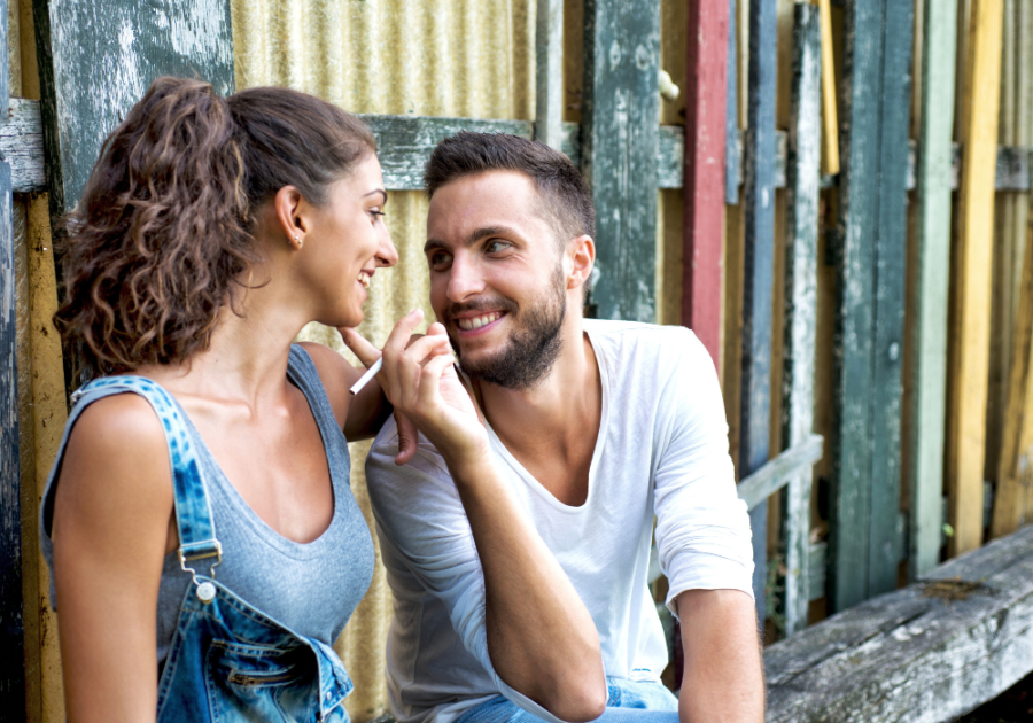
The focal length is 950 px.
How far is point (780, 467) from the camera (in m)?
3.561
